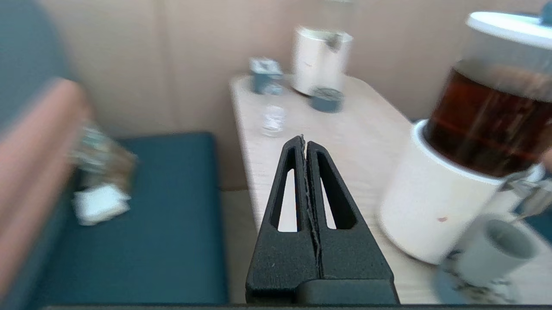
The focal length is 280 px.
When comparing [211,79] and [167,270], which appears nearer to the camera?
[167,270]

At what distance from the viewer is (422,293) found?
0.52 meters

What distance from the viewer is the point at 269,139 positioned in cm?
89.6

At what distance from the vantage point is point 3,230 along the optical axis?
628 mm

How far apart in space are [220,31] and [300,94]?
43.1 centimetres

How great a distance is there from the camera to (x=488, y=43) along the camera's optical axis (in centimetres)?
38.6

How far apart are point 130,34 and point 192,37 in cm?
23.7

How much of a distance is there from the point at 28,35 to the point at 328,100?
3.230 feet

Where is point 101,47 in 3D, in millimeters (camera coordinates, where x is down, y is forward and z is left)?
(-441, 1094, 692)

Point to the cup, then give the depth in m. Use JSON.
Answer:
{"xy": [491, 252], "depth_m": 0.438}

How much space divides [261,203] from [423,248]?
1.148 ft

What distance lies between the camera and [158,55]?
117.5 centimetres

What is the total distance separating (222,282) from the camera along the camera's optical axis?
2.723 ft

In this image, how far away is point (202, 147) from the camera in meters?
1.32

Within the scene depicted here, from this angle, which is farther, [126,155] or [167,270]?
[126,155]

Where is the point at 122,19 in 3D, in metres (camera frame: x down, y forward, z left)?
(-0.532, 1.057, 0.586)

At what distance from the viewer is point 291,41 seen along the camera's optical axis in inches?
50.90
